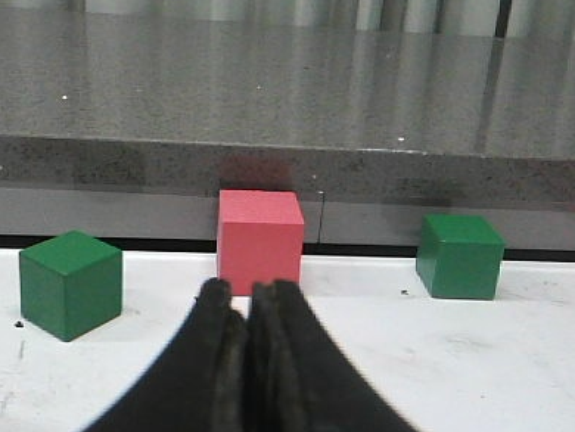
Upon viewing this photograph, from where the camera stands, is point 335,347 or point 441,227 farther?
point 441,227

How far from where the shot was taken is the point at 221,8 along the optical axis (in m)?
1.122

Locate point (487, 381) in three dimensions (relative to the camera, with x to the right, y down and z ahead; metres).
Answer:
(0.126, 0.104, 0.473)

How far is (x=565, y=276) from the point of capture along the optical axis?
24.25 inches

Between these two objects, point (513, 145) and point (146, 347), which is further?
point (513, 145)

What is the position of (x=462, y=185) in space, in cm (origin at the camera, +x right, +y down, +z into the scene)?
(14.2, -2.6, 59.7)

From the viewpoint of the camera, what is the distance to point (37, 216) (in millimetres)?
577

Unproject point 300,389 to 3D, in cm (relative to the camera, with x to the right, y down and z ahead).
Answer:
(0.1, 2.0, 8.6)

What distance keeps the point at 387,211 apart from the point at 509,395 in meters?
0.196

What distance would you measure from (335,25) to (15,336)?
2.808 feet

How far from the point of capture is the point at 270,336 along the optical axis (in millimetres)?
105

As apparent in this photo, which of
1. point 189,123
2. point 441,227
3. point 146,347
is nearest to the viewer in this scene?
point 146,347

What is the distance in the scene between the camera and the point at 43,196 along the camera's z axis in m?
0.569

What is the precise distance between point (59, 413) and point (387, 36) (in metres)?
0.862

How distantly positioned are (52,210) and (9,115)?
8.6 cm

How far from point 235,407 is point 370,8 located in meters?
1.140

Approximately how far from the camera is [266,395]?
0.331 ft

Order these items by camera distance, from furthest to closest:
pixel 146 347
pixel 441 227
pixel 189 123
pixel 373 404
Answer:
1. pixel 189 123
2. pixel 441 227
3. pixel 146 347
4. pixel 373 404

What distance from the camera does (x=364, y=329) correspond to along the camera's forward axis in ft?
1.685

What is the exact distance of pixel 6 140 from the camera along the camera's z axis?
1.781 feet

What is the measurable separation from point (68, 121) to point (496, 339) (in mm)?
367

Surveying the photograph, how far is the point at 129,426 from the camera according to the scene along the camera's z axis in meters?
0.075

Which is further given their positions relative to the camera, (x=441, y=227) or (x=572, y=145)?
(x=572, y=145)
